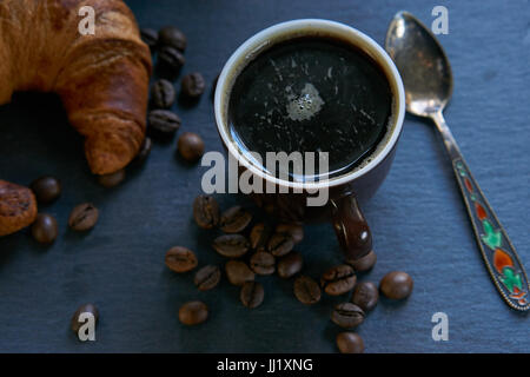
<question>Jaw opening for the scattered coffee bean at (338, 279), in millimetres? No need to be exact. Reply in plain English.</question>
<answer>8 mm wide.</answer>
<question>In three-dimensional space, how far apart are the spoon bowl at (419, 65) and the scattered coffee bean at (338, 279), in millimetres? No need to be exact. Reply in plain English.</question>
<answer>Estimated: 78 mm.</answer>
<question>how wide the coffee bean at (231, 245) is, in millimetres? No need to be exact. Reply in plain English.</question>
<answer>I'd put it at 7 mm.</answer>
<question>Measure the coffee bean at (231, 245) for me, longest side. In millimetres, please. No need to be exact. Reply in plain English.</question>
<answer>That's around 11 mm.</answer>
